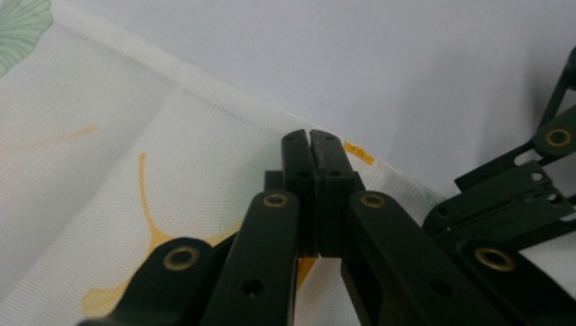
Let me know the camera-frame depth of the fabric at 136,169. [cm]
10.9 centimetres
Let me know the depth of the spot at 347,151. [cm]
12.4 centimetres
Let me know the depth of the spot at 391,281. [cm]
4.7 centimetres
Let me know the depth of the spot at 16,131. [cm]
10.8 centimetres
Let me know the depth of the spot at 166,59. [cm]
12.6 centimetres
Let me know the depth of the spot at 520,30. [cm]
16.7 centimetres
